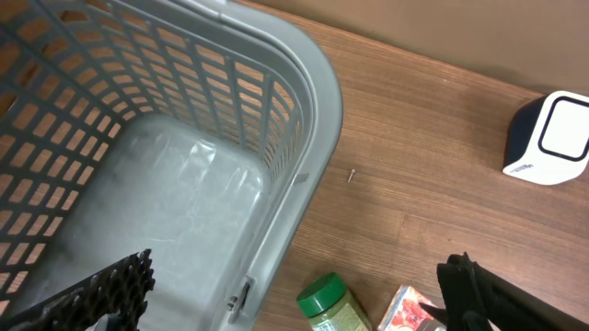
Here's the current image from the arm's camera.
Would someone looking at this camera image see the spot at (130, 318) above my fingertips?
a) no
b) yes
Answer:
a)
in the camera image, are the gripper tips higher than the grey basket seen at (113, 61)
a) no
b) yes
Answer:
a)
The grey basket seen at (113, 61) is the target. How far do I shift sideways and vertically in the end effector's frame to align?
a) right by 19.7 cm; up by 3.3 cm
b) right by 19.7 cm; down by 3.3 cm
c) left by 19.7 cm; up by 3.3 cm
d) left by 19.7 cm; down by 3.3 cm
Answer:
c)
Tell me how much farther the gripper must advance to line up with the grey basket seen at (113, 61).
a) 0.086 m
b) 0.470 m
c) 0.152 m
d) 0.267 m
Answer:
d)
